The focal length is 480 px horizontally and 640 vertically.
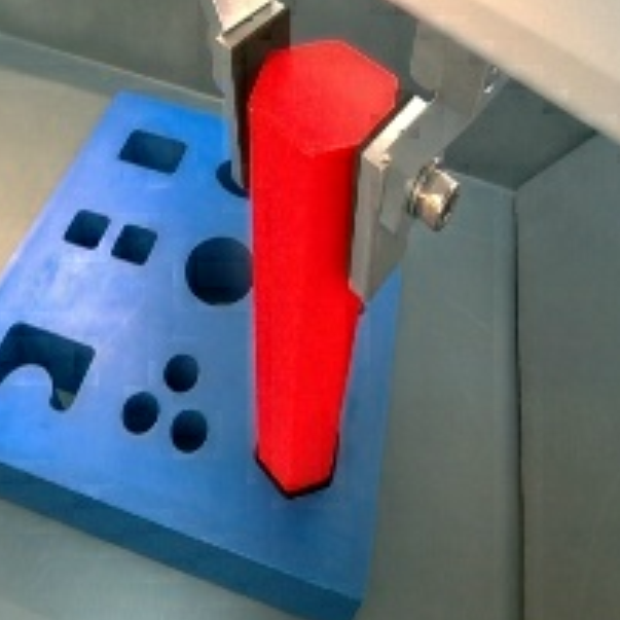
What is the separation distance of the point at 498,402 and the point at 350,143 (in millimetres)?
262

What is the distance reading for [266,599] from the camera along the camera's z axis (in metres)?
0.249

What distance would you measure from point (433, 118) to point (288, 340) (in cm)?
6.4

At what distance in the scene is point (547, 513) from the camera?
0.278 meters

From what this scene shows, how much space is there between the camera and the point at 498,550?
283 mm

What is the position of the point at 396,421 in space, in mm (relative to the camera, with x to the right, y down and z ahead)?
(56, 54, 317)

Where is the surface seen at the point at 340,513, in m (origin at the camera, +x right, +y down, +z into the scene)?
(0.015, 0.073, 0.231)

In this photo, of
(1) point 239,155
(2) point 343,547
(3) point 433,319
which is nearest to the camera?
(1) point 239,155

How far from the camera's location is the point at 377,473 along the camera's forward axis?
0.244 m

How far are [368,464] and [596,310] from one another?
18.0 centimetres

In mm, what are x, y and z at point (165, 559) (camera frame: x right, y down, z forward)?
(-77, 100, 251)

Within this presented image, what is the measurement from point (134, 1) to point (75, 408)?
1.037 feet

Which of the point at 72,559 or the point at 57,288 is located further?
the point at 57,288

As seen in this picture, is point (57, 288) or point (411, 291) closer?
point (57, 288)

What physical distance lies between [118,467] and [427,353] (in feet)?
0.703

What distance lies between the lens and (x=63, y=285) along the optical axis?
10.88 inches

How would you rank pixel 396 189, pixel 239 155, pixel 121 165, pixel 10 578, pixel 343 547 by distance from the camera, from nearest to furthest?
1. pixel 396 189
2. pixel 239 155
3. pixel 343 547
4. pixel 10 578
5. pixel 121 165

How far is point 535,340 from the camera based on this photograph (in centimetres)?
34.2

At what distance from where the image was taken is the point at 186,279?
292mm

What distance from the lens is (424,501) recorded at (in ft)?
0.960

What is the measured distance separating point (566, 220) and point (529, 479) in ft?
0.532

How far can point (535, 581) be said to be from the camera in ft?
0.869

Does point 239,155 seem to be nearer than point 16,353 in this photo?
Yes
